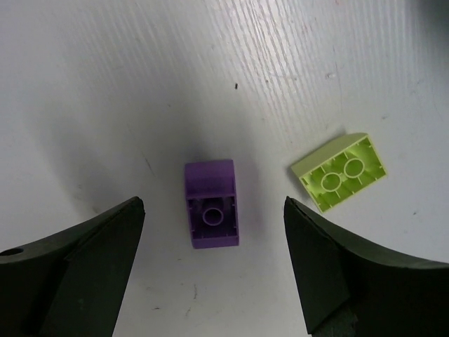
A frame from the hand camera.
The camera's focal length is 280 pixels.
Prompt: is the purple lego over 2 in wide
A: No B: Yes
Response: A

Prompt: Give the true size of the purple lego along its longest axis.
Response: 2 in.

Prompt: please estimate depth for the purple lego
A: 7 in B: 10 in
Response: A

